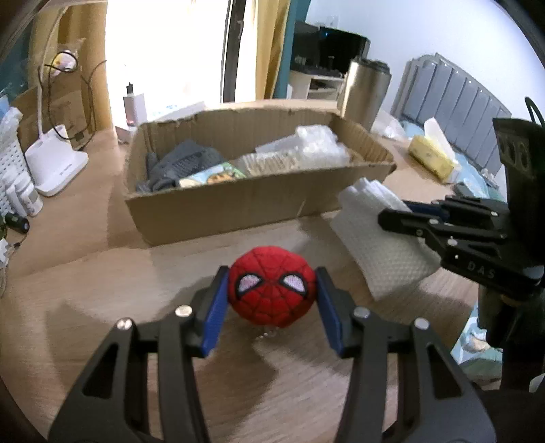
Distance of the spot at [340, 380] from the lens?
11.0 centimeters
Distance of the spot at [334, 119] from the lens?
26.4 centimeters
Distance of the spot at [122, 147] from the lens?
27.0 centimeters
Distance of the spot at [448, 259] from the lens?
9.3 centimeters
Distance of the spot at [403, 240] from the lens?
14.5 centimeters
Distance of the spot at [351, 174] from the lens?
17.1 centimeters
